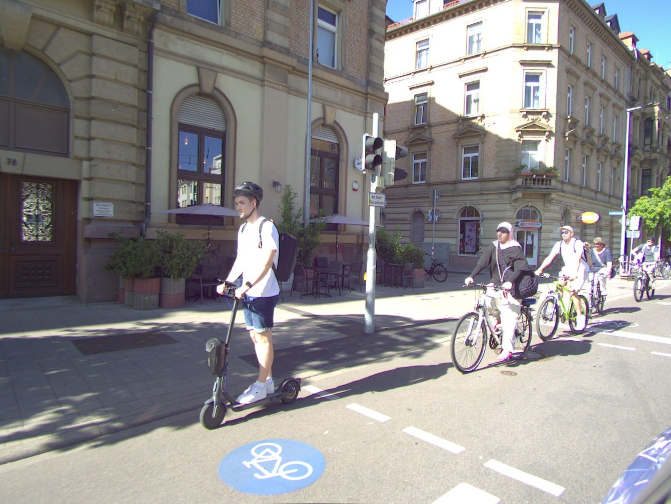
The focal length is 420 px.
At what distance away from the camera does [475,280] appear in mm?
5431

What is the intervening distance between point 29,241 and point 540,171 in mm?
23835

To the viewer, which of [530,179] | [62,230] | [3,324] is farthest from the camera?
[530,179]

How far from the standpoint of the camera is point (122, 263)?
814cm

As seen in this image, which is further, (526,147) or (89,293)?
(526,147)

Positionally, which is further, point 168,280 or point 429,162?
point 429,162

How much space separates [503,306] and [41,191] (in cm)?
916

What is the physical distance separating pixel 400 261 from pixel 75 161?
31.9 ft

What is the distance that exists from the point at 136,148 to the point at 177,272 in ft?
10.2

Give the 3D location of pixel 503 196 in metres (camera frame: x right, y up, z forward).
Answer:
(9.87, 3.14, 24.91)

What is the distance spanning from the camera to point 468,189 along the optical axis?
26037mm

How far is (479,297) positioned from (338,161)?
9.26 m

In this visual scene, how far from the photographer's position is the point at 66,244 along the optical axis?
347 inches

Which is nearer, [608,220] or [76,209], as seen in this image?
[76,209]

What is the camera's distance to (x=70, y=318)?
693 cm

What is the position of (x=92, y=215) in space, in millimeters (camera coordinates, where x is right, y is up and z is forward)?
(-5148, 743, 8607)

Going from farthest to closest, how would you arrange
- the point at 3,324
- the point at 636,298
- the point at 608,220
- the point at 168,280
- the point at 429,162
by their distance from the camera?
1. the point at 608,220
2. the point at 429,162
3. the point at 636,298
4. the point at 168,280
5. the point at 3,324

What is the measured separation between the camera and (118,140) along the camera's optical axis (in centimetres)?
892

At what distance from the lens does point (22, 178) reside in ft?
27.2

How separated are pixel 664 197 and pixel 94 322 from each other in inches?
1358

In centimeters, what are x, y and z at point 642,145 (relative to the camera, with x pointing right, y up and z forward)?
(2432, 811, 3394)

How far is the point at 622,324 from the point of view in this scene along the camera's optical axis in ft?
27.0

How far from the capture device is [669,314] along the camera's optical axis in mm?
9643
